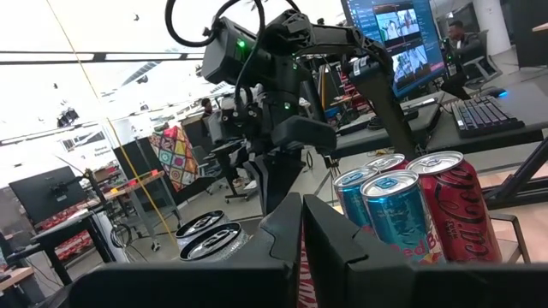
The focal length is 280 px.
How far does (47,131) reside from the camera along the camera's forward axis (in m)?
3.83

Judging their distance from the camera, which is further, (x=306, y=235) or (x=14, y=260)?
(x=14, y=260)

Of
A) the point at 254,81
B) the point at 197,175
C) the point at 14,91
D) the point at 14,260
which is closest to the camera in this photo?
the point at 254,81

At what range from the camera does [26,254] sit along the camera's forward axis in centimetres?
243.4

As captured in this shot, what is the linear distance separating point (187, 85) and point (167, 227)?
2.56 m

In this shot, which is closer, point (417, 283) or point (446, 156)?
point (417, 283)

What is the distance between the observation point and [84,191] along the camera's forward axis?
9.716ft

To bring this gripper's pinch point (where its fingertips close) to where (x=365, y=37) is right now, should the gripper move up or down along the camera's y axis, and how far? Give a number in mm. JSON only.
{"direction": "up", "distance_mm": 242}

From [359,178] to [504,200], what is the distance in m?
0.50

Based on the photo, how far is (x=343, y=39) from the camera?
0.47 metres

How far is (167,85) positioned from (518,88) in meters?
4.93

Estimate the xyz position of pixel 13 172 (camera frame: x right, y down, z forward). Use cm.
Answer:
(-335.6, 20.2, 350.2)

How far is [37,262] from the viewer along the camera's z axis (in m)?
2.57

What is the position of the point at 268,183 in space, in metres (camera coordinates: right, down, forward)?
(-0.009, 0.032, 0.327)

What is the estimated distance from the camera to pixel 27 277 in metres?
2.03

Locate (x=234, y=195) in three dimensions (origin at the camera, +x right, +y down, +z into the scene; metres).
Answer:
(-0.692, 0.637, 4.550)

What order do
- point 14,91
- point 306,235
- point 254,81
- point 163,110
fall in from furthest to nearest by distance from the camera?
1. point 163,110
2. point 14,91
3. point 254,81
4. point 306,235

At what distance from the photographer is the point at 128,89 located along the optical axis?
181.77 inches

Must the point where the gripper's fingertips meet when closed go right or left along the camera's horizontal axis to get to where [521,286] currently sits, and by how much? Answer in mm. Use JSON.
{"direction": "right", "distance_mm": 21}

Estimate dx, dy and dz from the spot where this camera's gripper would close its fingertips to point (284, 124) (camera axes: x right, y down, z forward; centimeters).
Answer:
(-0.2, -5.0, 16.2)

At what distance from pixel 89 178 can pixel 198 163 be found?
2447mm

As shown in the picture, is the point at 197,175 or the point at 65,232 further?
the point at 197,175

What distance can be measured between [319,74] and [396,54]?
1.016 ft

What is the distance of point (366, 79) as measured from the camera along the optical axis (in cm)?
54.9

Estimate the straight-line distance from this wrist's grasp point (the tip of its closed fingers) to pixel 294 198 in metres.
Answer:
0.01

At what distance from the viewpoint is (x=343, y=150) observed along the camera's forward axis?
1.12 metres

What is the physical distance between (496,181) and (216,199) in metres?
4.55
